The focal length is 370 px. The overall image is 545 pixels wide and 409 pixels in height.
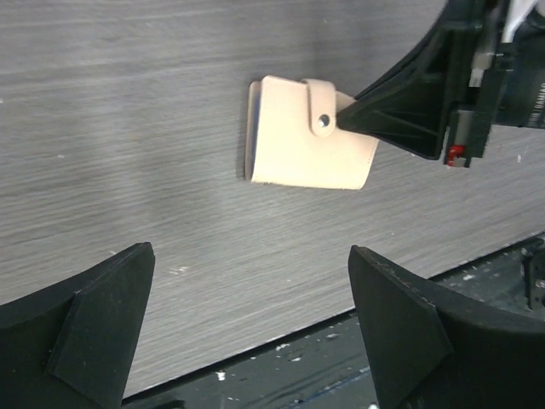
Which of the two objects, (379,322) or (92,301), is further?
(379,322)

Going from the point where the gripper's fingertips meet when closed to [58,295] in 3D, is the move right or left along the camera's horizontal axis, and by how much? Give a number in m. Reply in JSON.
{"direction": "left", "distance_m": 0.042}

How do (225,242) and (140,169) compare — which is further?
(225,242)

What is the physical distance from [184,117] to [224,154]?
0.129 feet

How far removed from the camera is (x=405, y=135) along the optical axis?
26.5 centimetres

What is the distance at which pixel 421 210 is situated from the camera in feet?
1.201

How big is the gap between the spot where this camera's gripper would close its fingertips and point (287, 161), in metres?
0.137

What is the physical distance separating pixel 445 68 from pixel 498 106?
3.5 cm

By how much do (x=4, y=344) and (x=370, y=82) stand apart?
32.0 cm

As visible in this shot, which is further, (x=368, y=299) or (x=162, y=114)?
(x=162, y=114)

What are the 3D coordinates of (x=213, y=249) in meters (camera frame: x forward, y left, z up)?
(0.279, 0.045, -0.034)

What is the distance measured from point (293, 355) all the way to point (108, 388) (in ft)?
0.796

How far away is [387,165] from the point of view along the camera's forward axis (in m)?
0.341

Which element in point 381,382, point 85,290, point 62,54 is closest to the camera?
point 85,290

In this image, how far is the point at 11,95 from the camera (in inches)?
8.37

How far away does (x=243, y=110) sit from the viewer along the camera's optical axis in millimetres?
276

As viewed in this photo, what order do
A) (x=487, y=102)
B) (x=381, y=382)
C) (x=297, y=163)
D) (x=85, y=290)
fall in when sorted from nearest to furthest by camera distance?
1. (x=85, y=290)
2. (x=381, y=382)
3. (x=487, y=102)
4. (x=297, y=163)

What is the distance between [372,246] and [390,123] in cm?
12.7

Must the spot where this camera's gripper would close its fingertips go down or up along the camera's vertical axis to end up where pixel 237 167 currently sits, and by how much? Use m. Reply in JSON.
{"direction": "up", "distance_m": 0.047}

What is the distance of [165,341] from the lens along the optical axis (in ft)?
0.891

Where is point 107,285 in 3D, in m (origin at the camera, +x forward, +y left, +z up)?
(0.100, 0.046, -0.022)

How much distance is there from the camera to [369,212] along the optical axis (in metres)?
0.338

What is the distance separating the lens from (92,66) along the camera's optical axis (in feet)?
0.753

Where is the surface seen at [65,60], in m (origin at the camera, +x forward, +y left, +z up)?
(0.223, 0.130, 0.090)

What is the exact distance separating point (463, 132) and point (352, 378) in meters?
0.248

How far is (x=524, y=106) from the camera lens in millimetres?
199

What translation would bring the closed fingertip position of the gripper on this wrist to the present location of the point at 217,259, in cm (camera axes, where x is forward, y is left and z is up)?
(13.2, 3.2, -2.3)
